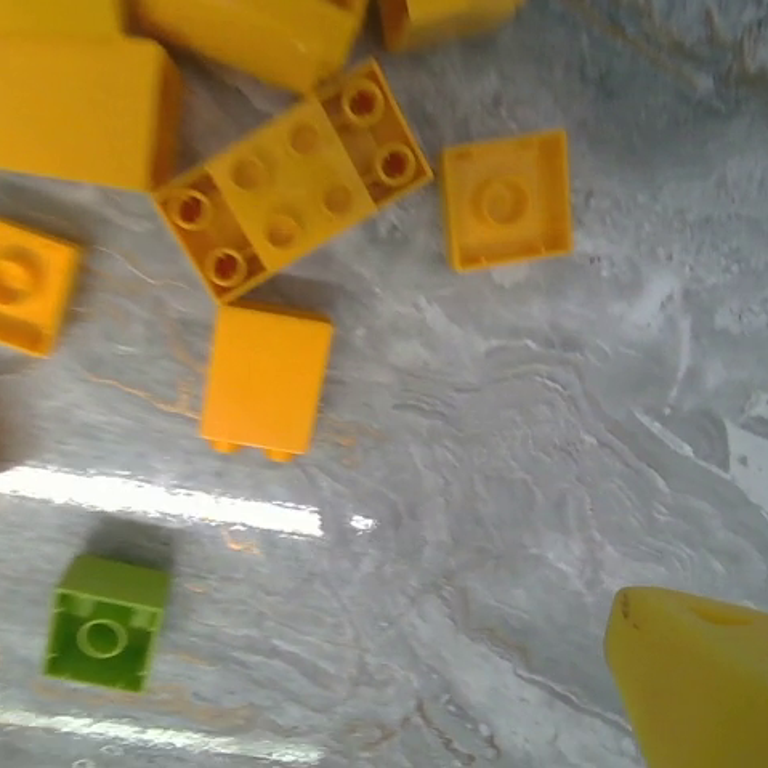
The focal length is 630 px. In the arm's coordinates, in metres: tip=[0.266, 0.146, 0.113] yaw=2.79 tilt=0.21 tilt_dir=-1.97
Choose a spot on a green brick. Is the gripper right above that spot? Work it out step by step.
Green brick: at (108, 602)
Where the gripper would land: (294, 442)
Error right in the picture ≈ -0.056 m
Error up in the picture ≈ -0.047 m
Picture right, in the arm's axes = (cos(yaw), sin(yaw)) = (cos(2.79), sin(2.79)) = (-0.939, 0.344)
Picture up, in the arm's axes = (-sin(yaw), cos(yaw)) = (-0.344, -0.939)
Move = error right × picture right + error up × picture up = -0.056 × (-0.939, 0.344) + (-0.047) × (-0.344, -0.939) = (0.069, 0.025) m
Target = tip + move = (0.266, 0.146) + (0.069, 0.025) = (0.335, 0.171) m
Distance to move = √(0.069² + 0.025²) = 0.073 m
Lined up (within 0.02 m)? 0.073 ≥ 0.02, so no
